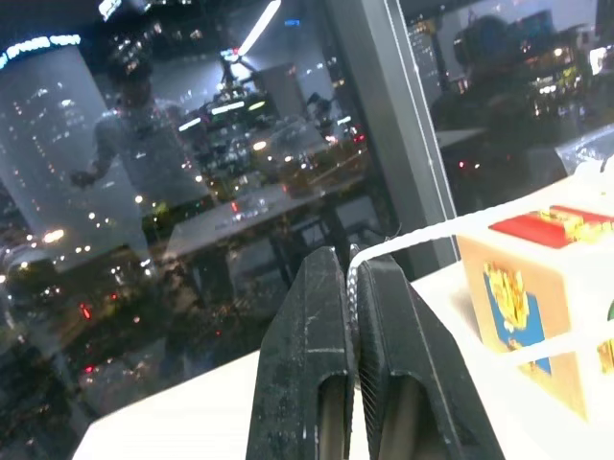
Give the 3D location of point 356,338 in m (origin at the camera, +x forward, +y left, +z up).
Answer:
(0.074, -0.010, -0.021)

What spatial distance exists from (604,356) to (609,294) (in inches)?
1.79

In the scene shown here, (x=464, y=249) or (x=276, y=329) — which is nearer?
(x=276, y=329)

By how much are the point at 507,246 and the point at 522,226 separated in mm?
28

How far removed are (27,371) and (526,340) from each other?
1002 mm

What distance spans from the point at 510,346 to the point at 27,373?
98.8 cm

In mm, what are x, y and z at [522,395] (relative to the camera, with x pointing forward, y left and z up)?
(311, -180, -137)

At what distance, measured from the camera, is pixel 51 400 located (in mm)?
862

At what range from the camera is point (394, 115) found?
776 mm

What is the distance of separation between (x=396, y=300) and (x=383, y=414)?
20 mm

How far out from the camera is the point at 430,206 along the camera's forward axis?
82.6 centimetres

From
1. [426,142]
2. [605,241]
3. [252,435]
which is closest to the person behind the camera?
[252,435]

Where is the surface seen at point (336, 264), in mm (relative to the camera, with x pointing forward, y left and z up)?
(83, -7, -7)

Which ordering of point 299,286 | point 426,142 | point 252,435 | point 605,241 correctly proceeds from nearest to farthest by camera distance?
point 252,435
point 299,286
point 605,241
point 426,142

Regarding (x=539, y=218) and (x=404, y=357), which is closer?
(x=404, y=357)

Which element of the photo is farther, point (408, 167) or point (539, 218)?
point (408, 167)

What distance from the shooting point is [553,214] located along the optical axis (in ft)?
0.970

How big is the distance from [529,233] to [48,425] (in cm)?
106.3

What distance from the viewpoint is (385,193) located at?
0.844m

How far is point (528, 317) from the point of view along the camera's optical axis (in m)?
0.293

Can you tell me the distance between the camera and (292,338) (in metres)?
0.066

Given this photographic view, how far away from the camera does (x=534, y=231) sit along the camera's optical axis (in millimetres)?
287

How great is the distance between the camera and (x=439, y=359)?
62 mm
